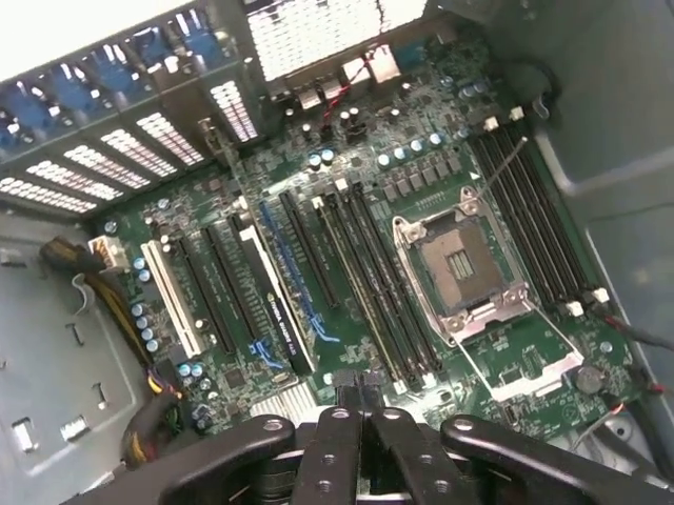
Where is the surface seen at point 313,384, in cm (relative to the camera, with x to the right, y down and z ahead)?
(-1.6, 9.0, 29.4)

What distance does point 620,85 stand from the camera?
0.22 metres

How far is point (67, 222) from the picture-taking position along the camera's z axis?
280 mm

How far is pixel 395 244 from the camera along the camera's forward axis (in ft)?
0.98

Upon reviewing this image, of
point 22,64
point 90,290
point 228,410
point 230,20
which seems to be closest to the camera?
point 22,64

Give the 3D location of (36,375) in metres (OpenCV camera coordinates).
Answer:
(-0.144, 0.057, 0.198)

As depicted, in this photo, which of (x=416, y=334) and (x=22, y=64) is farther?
(x=416, y=334)

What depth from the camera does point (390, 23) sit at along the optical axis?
0.870 ft

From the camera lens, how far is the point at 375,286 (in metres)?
0.30

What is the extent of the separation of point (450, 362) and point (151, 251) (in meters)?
0.22

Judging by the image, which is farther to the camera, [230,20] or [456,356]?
[456,356]

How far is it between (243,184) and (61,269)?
0.411ft

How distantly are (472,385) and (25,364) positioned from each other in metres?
0.27

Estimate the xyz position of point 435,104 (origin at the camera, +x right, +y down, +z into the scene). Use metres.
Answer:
(0.074, -0.114, 0.307)

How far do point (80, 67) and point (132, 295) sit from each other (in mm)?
163

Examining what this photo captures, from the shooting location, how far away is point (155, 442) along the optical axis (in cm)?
23.0

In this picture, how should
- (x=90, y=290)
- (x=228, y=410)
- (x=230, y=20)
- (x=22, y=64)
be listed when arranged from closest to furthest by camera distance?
(x=22, y=64), (x=230, y=20), (x=90, y=290), (x=228, y=410)

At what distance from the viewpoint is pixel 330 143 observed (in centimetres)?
30.5

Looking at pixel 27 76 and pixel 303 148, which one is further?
pixel 303 148

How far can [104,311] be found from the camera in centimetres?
27.5

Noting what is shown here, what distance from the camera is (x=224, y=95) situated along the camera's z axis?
0.725 feet

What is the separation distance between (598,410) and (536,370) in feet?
0.18

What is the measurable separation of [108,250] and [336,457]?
9.72 inches
